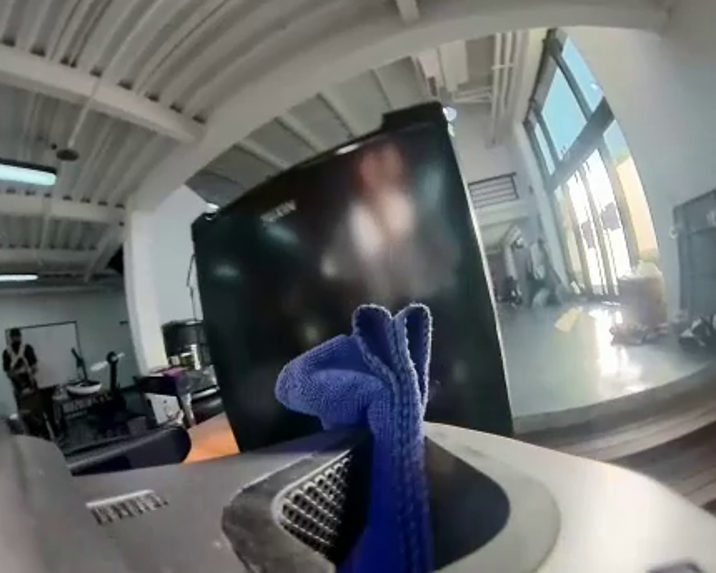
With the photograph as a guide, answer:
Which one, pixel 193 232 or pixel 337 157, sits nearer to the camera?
pixel 337 157

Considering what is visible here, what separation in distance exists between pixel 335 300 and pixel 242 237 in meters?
0.16

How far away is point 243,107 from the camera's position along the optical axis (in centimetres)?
175.5

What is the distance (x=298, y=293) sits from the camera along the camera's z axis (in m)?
0.29

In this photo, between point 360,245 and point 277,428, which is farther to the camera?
point 277,428

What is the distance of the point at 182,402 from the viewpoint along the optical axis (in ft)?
5.22

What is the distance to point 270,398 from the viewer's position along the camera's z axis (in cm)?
32.2

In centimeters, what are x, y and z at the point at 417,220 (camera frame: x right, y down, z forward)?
(5.6, -6.4, 23.5)

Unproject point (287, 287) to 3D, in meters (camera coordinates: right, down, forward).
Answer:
(-0.084, 0.001, 0.298)

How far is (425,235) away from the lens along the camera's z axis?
232 millimetres

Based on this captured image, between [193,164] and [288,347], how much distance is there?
2658 millimetres

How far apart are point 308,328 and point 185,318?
3.64m

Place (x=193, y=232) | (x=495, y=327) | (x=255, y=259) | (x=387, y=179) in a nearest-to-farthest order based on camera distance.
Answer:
1. (x=495, y=327)
2. (x=387, y=179)
3. (x=255, y=259)
4. (x=193, y=232)

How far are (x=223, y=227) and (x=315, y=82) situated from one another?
1.84 meters

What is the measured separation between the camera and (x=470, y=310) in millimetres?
217

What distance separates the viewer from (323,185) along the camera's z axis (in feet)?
0.89

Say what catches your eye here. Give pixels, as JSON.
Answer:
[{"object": "cloth", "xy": [380, 433]}, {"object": "fridge", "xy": [348, 305]}]

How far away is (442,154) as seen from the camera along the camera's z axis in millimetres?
224
